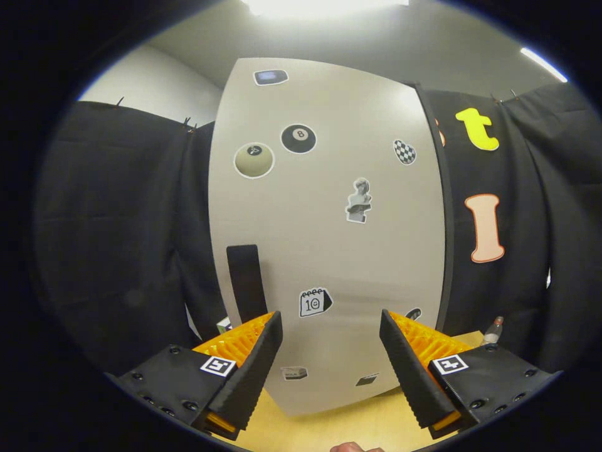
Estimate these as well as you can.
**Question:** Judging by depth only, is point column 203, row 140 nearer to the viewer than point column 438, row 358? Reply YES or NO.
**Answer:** NO

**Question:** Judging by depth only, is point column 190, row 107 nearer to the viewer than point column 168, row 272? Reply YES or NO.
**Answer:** NO

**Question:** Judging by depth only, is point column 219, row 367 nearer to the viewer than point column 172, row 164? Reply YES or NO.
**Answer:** YES

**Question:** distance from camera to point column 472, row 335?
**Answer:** 504 millimetres

